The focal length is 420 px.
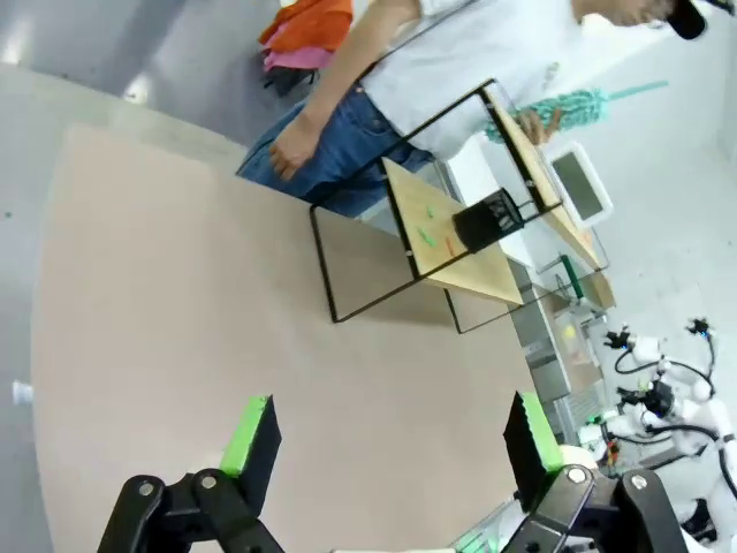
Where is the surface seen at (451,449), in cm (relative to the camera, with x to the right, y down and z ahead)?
(15.0, 30.1, 70.1)

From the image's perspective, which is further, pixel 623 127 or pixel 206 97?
pixel 623 127

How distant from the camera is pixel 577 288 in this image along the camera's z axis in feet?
6.739

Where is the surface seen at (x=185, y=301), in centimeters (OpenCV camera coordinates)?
(-20.4, 2.1, 43.7)

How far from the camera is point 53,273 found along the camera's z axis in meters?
0.324

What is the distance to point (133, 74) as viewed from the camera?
164.8cm

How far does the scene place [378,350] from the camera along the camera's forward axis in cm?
66.5

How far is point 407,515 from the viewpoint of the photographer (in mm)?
545

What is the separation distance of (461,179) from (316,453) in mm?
1221

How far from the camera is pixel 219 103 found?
2.074 meters

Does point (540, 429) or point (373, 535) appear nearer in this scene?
point (540, 429)

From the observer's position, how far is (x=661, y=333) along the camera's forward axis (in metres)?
2.840

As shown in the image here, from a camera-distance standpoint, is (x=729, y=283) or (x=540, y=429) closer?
(x=540, y=429)

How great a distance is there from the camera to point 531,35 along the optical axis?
659 mm

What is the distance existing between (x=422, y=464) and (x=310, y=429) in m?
0.230

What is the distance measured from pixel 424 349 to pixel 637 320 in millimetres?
3123

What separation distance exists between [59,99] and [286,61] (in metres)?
1.595
